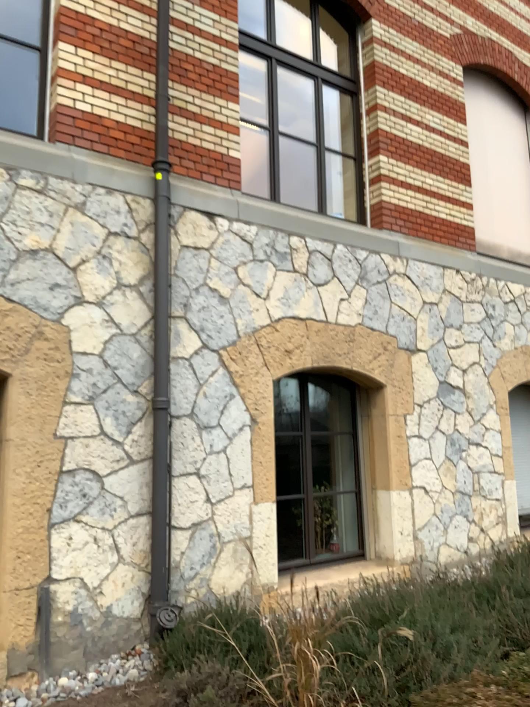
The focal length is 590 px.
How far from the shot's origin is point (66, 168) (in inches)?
159

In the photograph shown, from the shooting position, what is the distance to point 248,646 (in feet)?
11.2

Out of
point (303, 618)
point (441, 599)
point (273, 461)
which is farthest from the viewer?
point (273, 461)

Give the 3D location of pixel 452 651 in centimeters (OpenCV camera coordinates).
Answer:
(90, 146, 282)

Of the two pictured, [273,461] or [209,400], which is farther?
[273,461]

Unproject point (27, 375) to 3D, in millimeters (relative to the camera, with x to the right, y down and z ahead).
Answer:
(-1477, 186, 3686)

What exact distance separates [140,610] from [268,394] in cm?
181

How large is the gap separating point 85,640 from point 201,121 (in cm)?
397

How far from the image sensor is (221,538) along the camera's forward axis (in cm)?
430

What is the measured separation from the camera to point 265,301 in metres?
4.88

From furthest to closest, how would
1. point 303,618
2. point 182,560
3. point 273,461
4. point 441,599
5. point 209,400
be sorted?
point 273,461 > point 209,400 > point 182,560 > point 441,599 > point 303,618

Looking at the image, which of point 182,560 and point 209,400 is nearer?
point 182,560

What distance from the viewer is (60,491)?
3.71 metres

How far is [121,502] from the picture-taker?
3.94 m

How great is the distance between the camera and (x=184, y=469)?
13.9 ft

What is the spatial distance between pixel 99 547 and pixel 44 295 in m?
1.66

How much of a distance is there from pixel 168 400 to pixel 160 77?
2.49m

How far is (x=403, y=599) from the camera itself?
3369 millimetres

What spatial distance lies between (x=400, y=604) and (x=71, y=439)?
223cm

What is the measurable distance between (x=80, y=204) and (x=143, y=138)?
868 mm

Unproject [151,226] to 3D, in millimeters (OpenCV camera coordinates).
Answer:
(-828, -882, 4359)

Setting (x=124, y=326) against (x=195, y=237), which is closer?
(x=124, y=326)

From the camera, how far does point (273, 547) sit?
462cm
